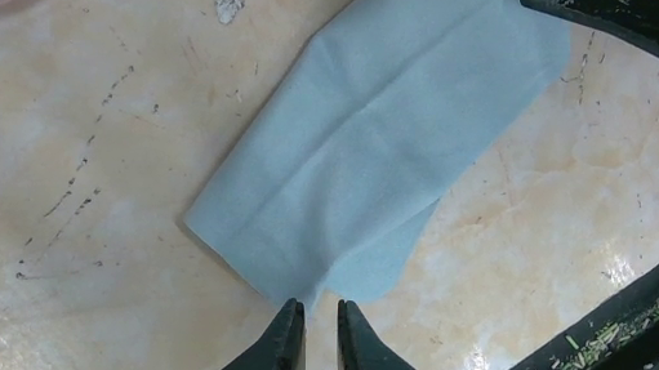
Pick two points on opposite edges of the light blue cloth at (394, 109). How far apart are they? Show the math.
Physical size ≈ 6.7 cm
Edges: (310, 43), (467, 166)
Size in pixels = √((467 − 310)² + (166 − 43)²) = 199 px
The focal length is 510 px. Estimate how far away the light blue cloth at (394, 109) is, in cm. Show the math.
Distance = focal length × physical size ÷ size in pixels = 510 × 6.7 ÷ 199 = 17.2 cm
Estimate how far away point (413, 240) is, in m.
0.176
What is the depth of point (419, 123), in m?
0.165
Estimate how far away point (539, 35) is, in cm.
16.7
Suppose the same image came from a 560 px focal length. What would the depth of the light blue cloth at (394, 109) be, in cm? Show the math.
Distance = focal length × physical size ÷ size in pixels = 560 × 6.7 ÷ 199 = 18.9 cm
